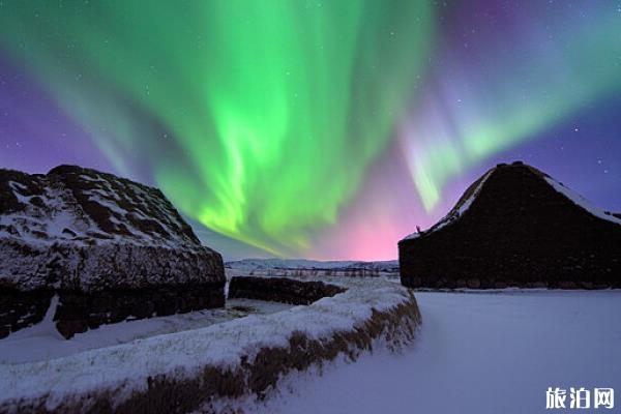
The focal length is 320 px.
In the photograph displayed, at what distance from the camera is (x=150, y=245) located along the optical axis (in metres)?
5.92

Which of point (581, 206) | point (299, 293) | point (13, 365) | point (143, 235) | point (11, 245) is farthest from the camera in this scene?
point (581, 206)

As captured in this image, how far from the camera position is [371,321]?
351 cm

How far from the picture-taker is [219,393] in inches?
73.7

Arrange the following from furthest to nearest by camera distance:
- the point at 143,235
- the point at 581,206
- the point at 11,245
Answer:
the point at 581,206 > the point at 143,235 > the point at 11,245

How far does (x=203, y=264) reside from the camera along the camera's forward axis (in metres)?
7.44

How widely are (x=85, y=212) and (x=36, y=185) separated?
3.63 ft

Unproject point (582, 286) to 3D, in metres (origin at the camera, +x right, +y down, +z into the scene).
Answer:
(11.27, 3.29, 13.16)

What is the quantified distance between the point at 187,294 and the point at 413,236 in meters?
12.3

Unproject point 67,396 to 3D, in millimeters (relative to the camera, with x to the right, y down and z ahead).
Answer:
(-1079, 844, 1410)

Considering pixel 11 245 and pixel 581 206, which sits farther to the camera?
pixel 581 206

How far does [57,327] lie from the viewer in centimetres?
431

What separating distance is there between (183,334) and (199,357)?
60 centimetres

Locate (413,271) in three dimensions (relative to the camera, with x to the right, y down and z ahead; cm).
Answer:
(512, 321, 1576)

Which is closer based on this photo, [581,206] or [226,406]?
[226,406]

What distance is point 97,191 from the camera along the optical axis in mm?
6879

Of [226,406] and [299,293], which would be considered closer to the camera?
[226,406]

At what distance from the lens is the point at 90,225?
5688 millimetres

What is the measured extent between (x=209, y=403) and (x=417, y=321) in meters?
4.22

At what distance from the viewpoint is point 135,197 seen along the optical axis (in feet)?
26.7

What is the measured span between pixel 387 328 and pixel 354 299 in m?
0.80

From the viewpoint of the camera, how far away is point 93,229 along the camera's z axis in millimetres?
5559

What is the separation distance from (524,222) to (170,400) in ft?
53.4
